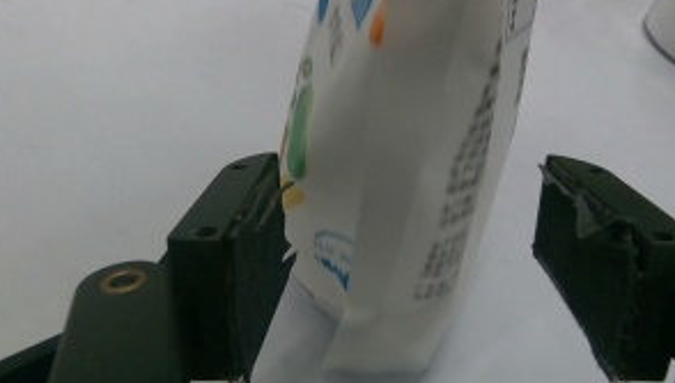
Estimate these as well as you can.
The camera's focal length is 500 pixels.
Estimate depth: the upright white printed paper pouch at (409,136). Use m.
0.079
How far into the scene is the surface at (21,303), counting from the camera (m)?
0.143
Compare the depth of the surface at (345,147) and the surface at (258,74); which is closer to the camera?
surface at (345,147)
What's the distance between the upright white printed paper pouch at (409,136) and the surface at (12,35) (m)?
0.201
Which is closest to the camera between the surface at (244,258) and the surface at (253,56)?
surface at (244,258)
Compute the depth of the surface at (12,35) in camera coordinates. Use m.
0.212
